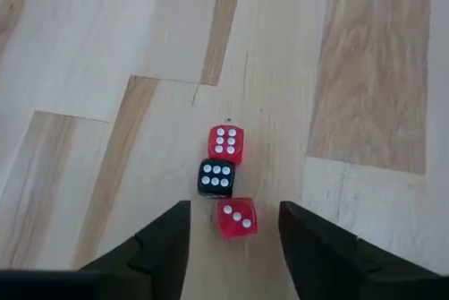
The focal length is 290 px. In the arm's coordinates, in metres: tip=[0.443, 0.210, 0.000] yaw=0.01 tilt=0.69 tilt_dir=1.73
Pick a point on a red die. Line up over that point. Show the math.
Red die: at (236, 209)
Going straight down, the gripper lands at: (238, 213)
Offset right in the picture ≈ -0.001 m
Offset up in the picture ≈ 0.001 m
Picture right, in the arm's axes = (cos(yaw), sin(yaw)) = (cos(0.01), sin(0.01)) = (1.000, 0.010)
Picture up, in the arm's axes = (-sin(yaw), cos(yaw)) = (-0.010, 1.000)
Move = offset right · picture right + offset up · picture up = -0.001 · (1.000, 0.010) + 0.001 · (-0.010, 1.000) = (-0.001, 0.001) m
New position = tip + move = (0.443, 0.210) + (-0.001, 0.001) = (0.442, 0.211) m
Distance to move = √((-0.001)² + 0.001²) = 0.001 m
Lined up already (within 0.02 m)? 0.001 < 0.02, so yes
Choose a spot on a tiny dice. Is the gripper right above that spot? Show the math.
Tiny dice: at (216, 174)
Going straight down, the gripper lands at: (238, 213)
Offset right in the picture ≈ -0.008 m
Offset up in the picture ≈ 0.014 m
Picture right, in the arm's axes = (cos(yaw), sin(yaw)) = (cos(0.01), sin(0.01)) = (1.000, 0.010)
Picture up, in the arm's axes = (-sin(yaw), cos(yaw)) = (-0.010, 1.000)
Move = offset right · picture right + offset up · picture up = -0.008 · (1.000, 0.010) + 0.014 · (-0.010, 1.000) = (-0.008, 0.014) m
New position = tip + move = (0.443, 0.210) + (-0.008, 0.014) = (0.435, 0.224) m
Distance to move = √((-0.008)² + 0.014²) = 0.016 m
Lined up (within 0.02 m)? 0.016 < 0.02, so yes
